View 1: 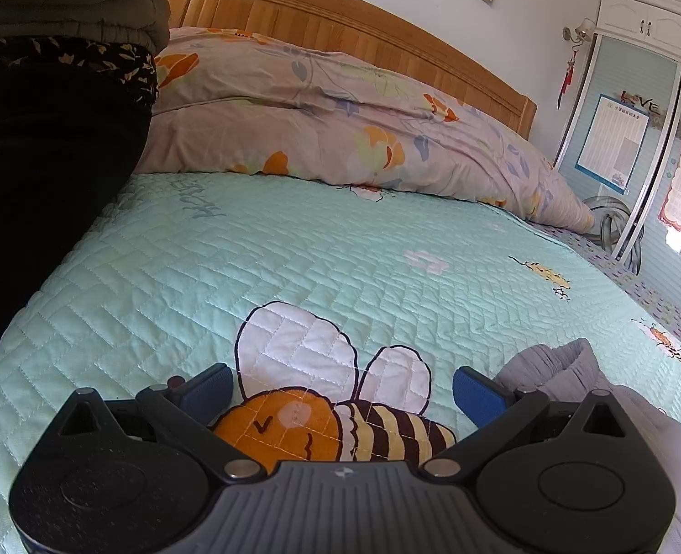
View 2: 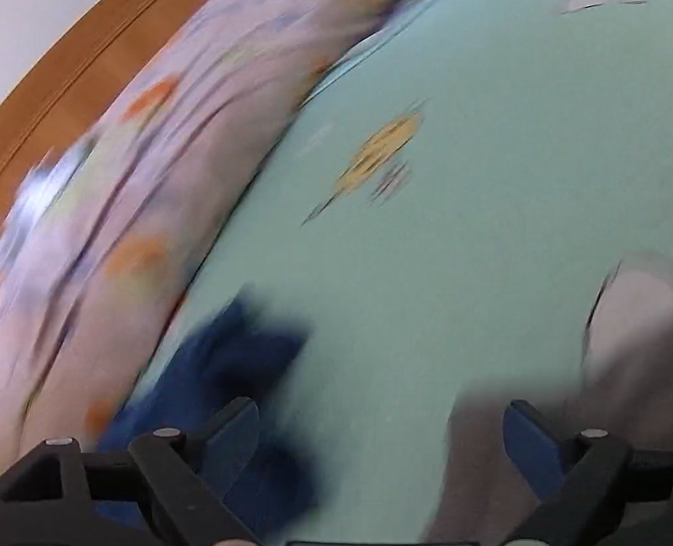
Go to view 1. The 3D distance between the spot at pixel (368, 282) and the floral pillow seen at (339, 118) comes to 38.6cm.
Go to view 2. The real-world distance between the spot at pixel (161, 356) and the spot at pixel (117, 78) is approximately 86.5cm.
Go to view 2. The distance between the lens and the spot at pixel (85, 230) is 63.5cm.
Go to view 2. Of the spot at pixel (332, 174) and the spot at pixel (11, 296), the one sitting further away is the spot at pixel (11, 296).
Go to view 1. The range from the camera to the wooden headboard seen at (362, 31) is 93.4cm.
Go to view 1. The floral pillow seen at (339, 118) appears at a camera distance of 54.6cm.
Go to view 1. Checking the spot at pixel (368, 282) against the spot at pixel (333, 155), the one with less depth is the spot at pixel (368, 282).
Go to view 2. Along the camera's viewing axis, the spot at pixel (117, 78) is 109.6cm out.
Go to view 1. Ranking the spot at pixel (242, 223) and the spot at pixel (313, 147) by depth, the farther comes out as the spot at pixel (313, 147).
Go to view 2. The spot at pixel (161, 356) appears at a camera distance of 56.2cm.
